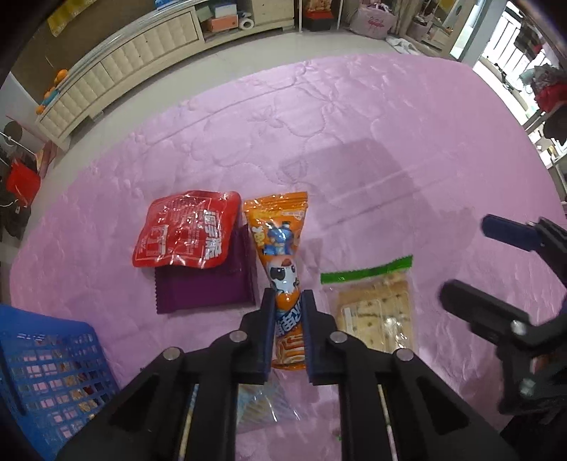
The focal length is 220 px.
Where in the image do you see a red packet, and how far from the camera (in inches)? Answer "n/a" if you can't see it.

(184,231), 5 inches

Give the 3D distance separating the spot at pixel (352,259) and the pink quilt located at (354,141). Round it. Use a full sentence. Answer "n/a" if you can't see it.

As the crow flies, the spot at pixel (352,259) to the pink quilt located at (354,141) is 4 inches.

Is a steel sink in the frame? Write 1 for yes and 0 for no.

0

